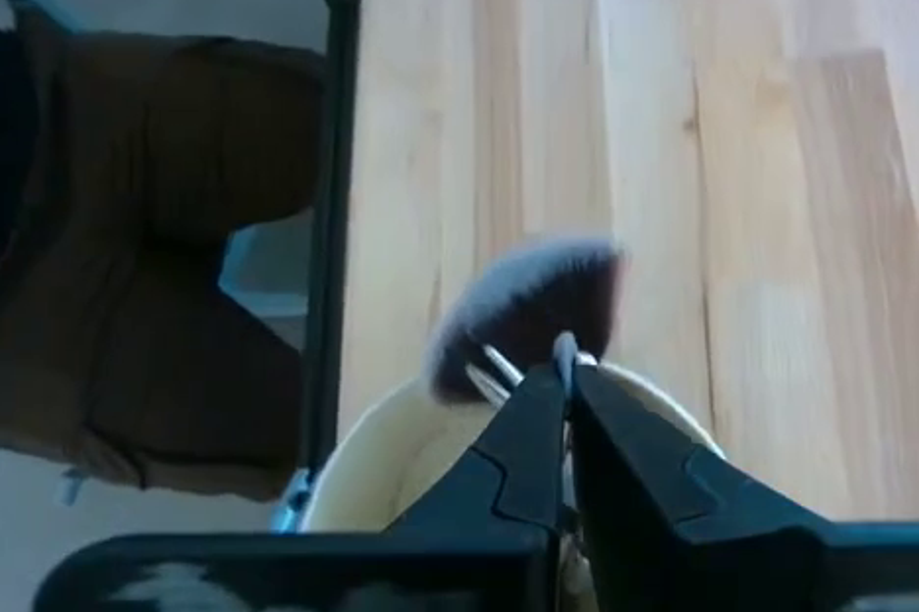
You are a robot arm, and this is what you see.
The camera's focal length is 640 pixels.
Give me the depth of the fluffy black brush at <529, 305>.
Around 18.6 centimetres.
Which way is the fluffy black brush at <529, 305> from the fingertips, left or right, and how far?
0.6 centimetres to the left.
